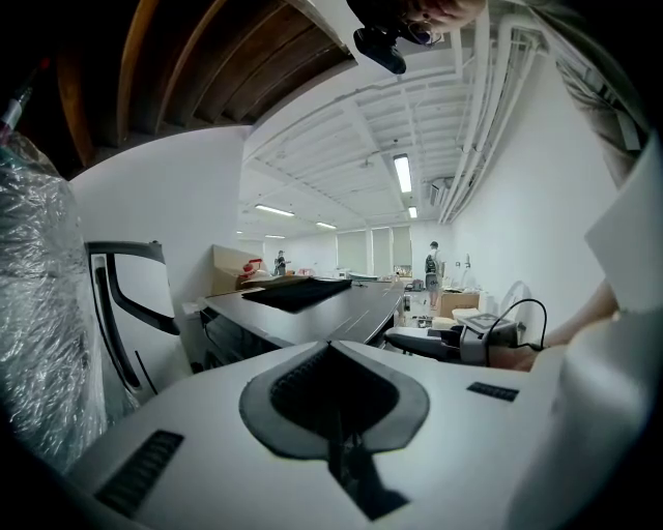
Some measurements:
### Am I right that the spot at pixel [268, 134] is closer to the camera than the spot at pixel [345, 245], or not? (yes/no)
Yes.

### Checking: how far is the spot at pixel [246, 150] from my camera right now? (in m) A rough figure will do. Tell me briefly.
It's 1.5m away.

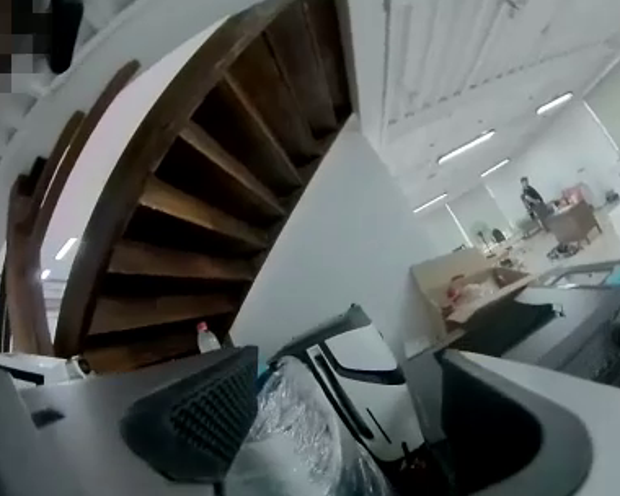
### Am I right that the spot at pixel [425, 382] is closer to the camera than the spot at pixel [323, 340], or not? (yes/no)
Yes.

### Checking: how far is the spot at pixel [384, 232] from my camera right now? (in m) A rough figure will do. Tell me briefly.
It's 1.8m away.

